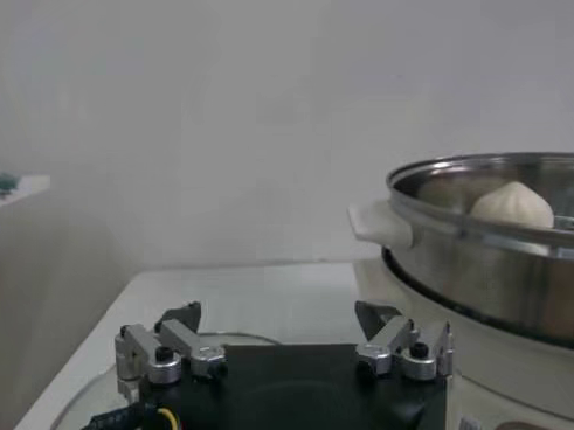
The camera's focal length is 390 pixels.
Need depth of the spot at pixel 125,33 from the camera. I need it in centimetres.
Answer: about 61.3 centimeters
From the camera's viewpoint, is the spot at pixel 207,57 closer in than the spot at pixel 428,213?
Answer: no
How far do you reckon the spot at pixel 317,115 is from the spot at pixel 158,167 in centimetres?
Answer: about 29.5 centimeters
Estimate depth: the spot at pixel 372,30. I need it in centimetres.
Answer: about 62.1 centimeters
Estimate how far the spot at pixel 372,30 lies from the spot at pixel 348,281 in the physical scene. I need it in centimetres.
Answer: about 40.6 centimeters
Estimate the real-world distance between the spot at pixel 125,33 and the spot at pixel 428,213. I need it in centimetres.
Answer: about 57.4 centimeters
Say the depth of the spot at pixel 348,281. I need it in centimetres.
Answer: about 65.4 centimeters
Depth reading at the spot at pixel 317,115 in centimetres?
Answer: about 65.7 centimeters
